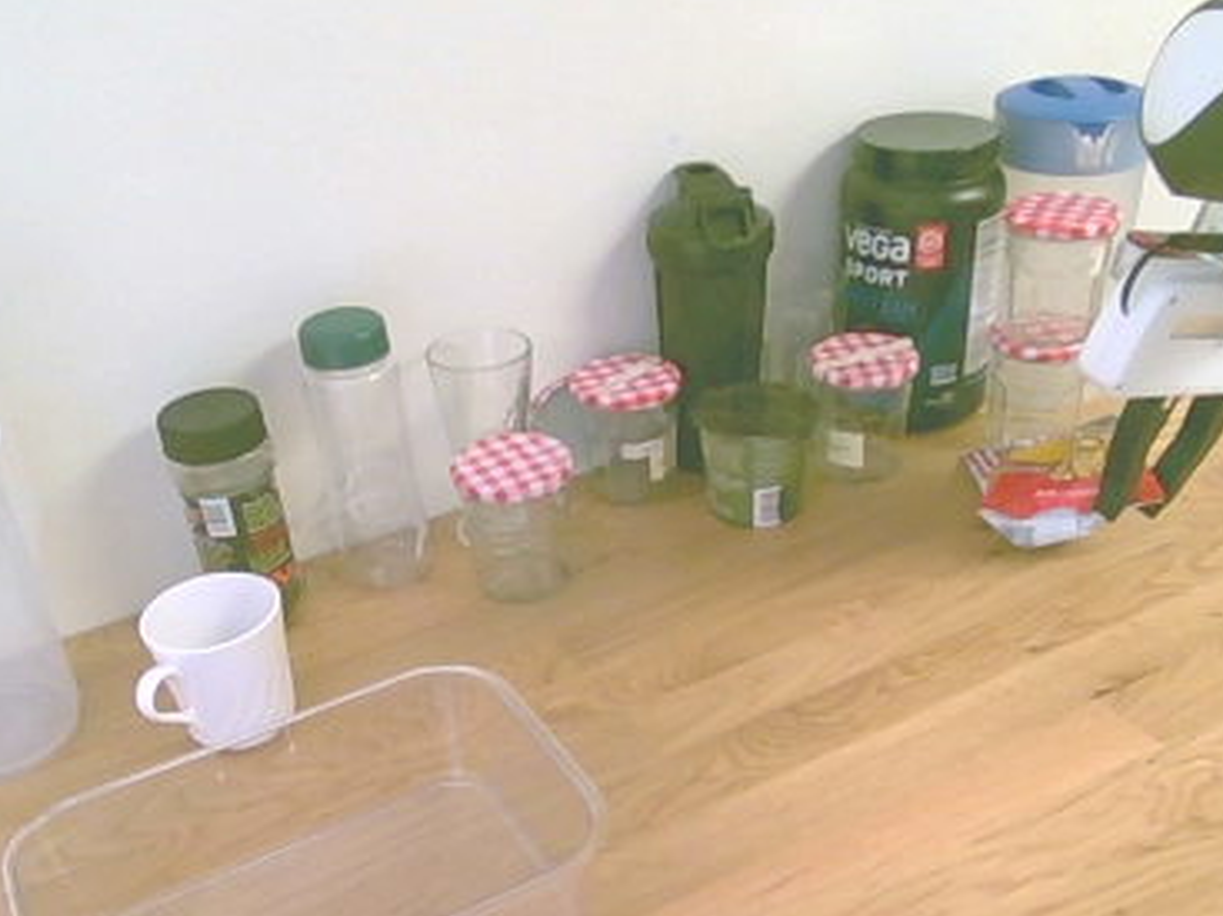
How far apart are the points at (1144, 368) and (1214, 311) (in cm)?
5.3
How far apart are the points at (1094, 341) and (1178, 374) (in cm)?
6.1
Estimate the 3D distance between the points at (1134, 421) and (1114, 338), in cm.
8.4
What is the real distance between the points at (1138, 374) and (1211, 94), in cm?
18.8
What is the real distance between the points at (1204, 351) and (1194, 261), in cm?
5.8
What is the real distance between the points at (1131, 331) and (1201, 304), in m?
0.047
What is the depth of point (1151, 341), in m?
0.755
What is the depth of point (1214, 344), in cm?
78.3
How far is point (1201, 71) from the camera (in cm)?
61.6
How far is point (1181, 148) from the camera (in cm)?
63.3
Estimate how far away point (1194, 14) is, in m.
0.634
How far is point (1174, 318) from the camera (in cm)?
75.2
